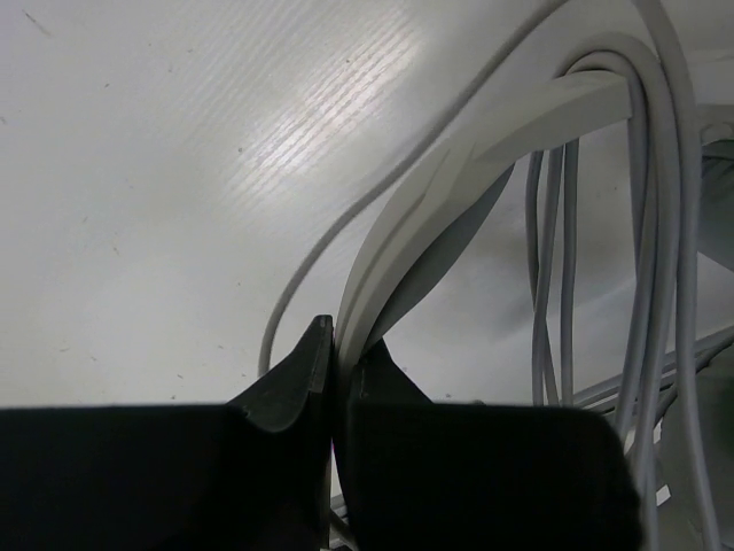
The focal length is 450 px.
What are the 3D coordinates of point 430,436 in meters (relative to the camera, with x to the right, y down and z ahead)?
(0.005, 0.012, 0.033)

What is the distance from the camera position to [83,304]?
33.1cm

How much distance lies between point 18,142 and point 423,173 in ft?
0.952

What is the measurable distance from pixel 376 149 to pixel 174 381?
245 mm

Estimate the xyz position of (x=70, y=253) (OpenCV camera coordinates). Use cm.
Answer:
(-20.6, -1.8, 31.0)

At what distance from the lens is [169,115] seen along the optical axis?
25.5 centimetres

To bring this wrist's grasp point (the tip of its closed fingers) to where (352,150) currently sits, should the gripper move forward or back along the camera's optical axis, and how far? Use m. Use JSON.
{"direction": "forward", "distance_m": 0.102}

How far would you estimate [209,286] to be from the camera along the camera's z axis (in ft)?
1.013

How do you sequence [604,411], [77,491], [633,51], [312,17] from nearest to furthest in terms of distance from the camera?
[77,491] < [633,51] < [312,17] < [604,411]

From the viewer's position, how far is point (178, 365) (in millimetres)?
349

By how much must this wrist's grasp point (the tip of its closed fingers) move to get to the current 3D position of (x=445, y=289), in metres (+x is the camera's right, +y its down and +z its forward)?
(0.056, -0.010, 0.137)

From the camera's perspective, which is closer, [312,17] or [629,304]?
[312,17]

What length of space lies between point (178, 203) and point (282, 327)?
0.351ft

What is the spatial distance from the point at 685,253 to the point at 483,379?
22.8 centimetres

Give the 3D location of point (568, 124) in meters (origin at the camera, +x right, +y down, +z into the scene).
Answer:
(0.044, -0.034, 0.097)

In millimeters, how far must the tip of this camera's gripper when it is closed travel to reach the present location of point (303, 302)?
160

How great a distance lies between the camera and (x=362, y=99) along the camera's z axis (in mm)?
238

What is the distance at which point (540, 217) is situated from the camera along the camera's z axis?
254mm

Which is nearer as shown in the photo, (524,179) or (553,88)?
(553,88)

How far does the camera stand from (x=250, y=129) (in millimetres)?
253

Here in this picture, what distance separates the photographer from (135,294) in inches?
12.60

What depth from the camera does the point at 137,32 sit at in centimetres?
23.6

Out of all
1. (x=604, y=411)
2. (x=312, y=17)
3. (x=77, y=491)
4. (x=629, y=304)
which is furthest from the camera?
(x=604, y=411)

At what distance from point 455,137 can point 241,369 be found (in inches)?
11.12

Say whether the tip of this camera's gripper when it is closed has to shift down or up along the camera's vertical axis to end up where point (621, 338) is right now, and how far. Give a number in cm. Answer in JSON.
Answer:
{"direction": "down", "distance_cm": 2.1}

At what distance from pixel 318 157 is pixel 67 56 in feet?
0.488

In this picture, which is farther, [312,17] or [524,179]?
[524,179]
